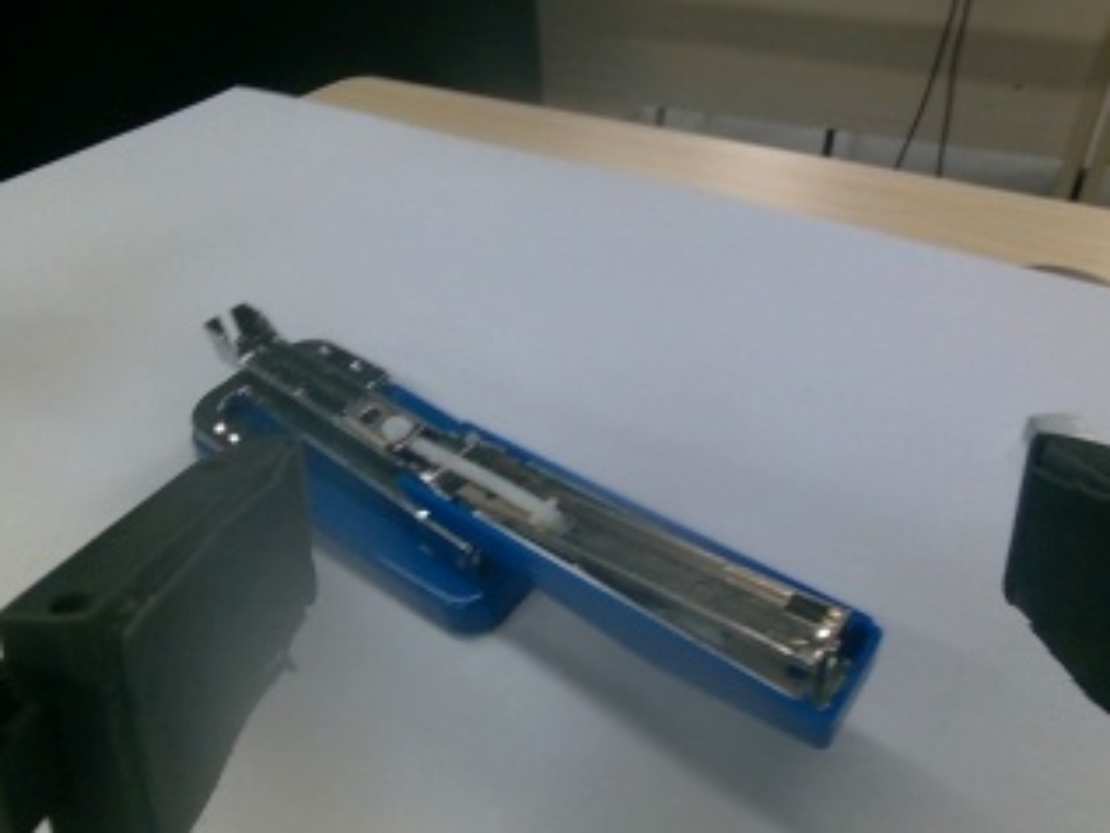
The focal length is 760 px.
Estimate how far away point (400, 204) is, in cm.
37.6
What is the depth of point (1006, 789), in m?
0.148
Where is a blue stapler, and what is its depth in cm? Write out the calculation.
Location: (474, 526)
Edge pixels: (470, 630), (556, 462)
Span in pixels = sqrt((556 - 470)**2 + (630 - 462)**2) = 189 px
Real span ~ 4.6 cm
Distance = focal length * real span / span in pixels = 760 * 4.6 / 189 = 18.5 cm
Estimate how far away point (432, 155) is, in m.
0.419
